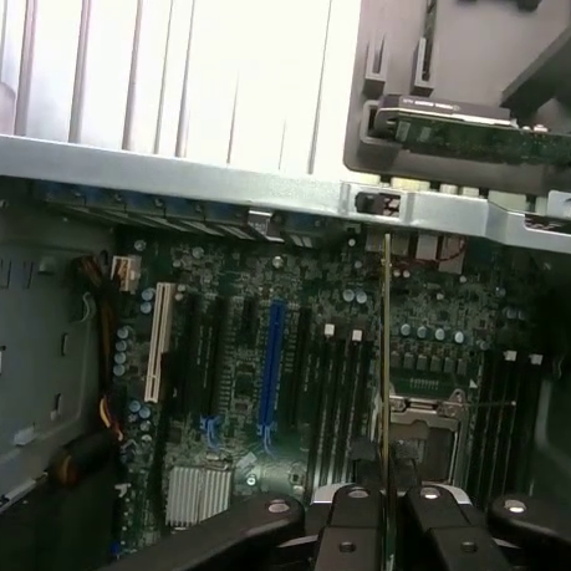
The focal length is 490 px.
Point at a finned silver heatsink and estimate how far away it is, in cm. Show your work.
Location: (200, 490)
Opposite edges: (167, 495), (229, 500)
Size in pixels = sqrt((229 - 167)^2 + (500 - 495)^2) = 62 px
True size ≈ 4.6 cm
Distance = focal length * true size / size in pixels = 490 * 4.6 / 62 = 36.4 cm
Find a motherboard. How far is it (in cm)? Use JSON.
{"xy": [248, 353], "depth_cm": 36.6}
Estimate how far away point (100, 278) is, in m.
0.29
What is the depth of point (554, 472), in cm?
35.3
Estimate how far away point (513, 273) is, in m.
0.38
